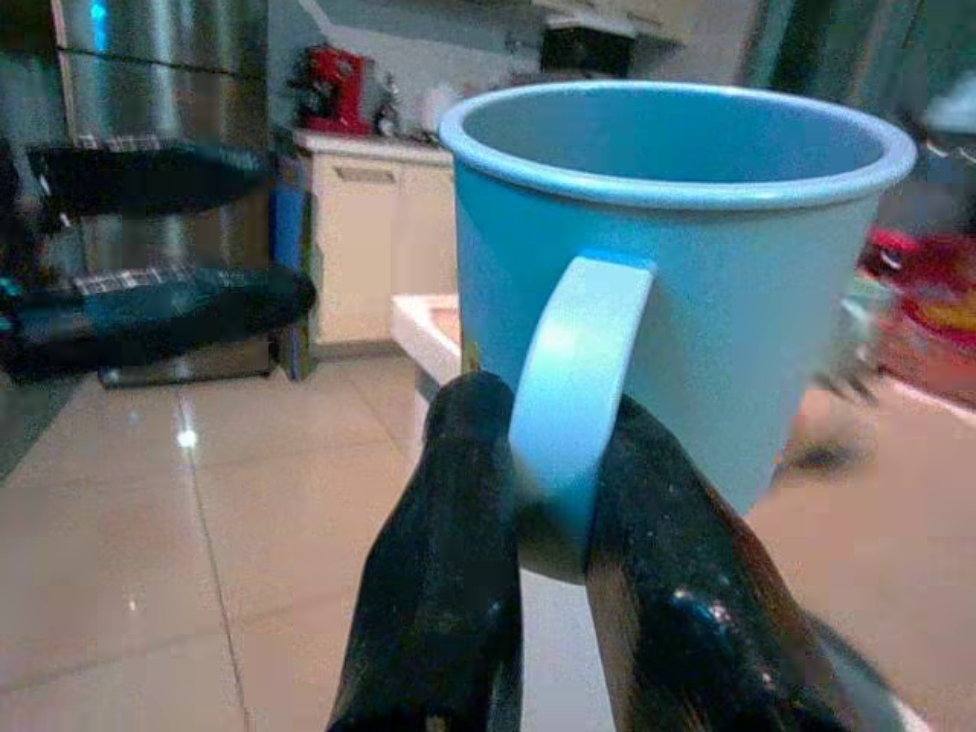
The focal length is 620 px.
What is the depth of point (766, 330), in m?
0.106
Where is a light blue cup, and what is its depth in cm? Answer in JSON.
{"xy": [729, 199], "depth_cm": 8.5}
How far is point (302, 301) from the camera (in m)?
0.172
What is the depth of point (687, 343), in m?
0.101
